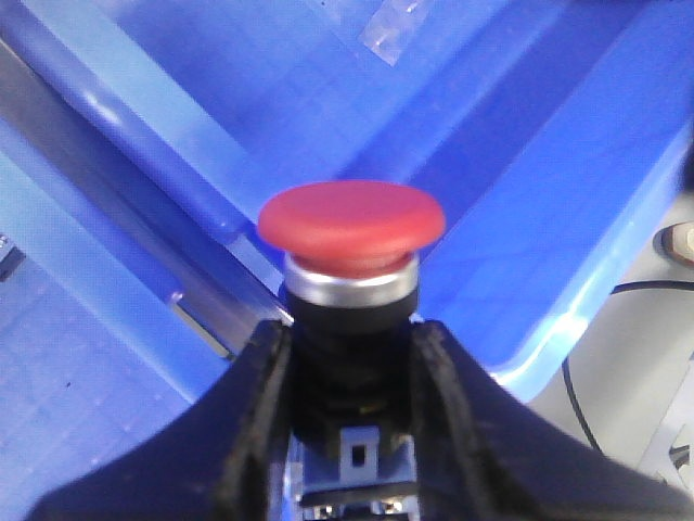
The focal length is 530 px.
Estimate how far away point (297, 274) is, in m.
0.10
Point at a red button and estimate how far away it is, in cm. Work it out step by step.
Location: (343, 228)
Edges: (258, 229), (444, 229)
Size in pixels = 444 - 258 = 186 px
Physical size ~ 3.5 cm
Distance = focal length * physical size / size in pixels = 530 * 3.5 / 186 = 10.0 cm
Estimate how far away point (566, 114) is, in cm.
38.0
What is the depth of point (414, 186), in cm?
36.1
